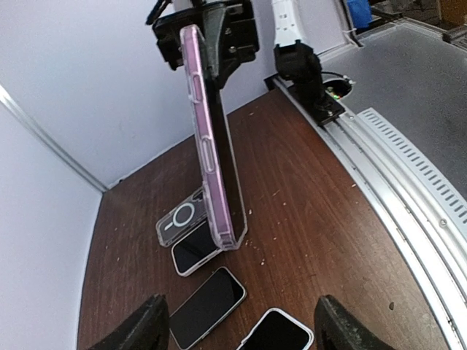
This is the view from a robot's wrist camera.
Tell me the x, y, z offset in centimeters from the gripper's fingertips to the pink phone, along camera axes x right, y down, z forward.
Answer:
(-1.2, -5.1, 4.6)
